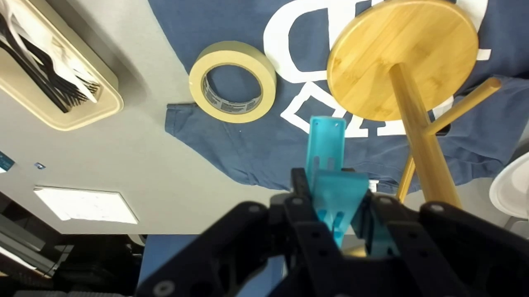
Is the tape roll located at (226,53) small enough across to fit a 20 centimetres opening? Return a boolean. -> True
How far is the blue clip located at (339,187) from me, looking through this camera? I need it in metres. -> Approximately 0.139 metres.
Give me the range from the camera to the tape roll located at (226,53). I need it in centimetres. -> Looks like 35.9 centimetres.
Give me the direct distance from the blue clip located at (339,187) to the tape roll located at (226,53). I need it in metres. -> 0.268 metres or so.
